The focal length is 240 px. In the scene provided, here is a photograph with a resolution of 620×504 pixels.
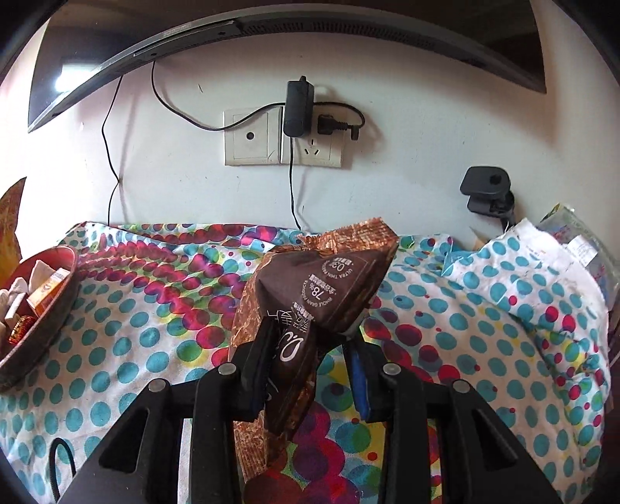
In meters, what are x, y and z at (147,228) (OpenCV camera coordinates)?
(-0.293, -0.064, 0.355)

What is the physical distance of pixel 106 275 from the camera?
0.262m

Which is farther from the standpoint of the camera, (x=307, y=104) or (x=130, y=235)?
(x=130, y=235)

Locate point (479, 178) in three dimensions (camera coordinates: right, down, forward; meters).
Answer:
(0.241, -0.122, 0.260)

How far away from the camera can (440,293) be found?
0.263 m

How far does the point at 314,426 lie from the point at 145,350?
166 millimetres

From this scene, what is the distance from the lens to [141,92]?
0.812 ft

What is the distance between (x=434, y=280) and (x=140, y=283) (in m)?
0.391

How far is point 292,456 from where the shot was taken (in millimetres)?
116

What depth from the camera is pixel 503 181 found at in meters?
0.222

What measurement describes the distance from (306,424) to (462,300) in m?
0.239

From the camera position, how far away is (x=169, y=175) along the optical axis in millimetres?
329

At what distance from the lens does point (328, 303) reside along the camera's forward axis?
92 mm

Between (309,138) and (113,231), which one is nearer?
(309,138)

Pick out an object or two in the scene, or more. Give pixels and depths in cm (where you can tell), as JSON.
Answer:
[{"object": "polka-dot cloth", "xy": [147, 310], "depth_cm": 21.9}, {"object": "brown snack packet", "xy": [322, 287], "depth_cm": 9.5}, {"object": "red tray", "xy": [47, 322]}, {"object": "plugged adapter", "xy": [297, 105], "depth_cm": 22.9}]

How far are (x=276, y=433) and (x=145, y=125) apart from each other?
448mm

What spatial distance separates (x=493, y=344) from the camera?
0.190 m

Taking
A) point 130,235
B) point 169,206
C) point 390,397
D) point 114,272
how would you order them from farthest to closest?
point 169,206 > point 130,235 > point 114,272 > point 390,397
